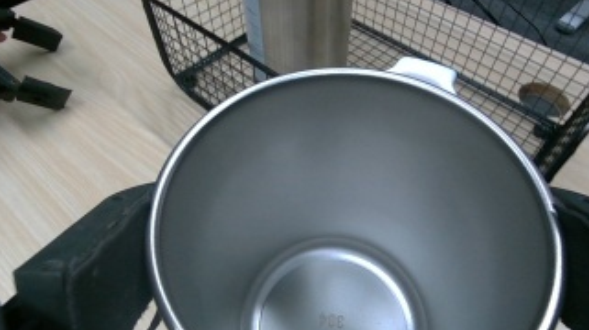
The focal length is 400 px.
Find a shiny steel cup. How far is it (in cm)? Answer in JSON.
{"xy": [355, 248], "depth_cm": 12.8}
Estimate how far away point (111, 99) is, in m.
0.393
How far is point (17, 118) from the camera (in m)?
0.377
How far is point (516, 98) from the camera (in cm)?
40.1
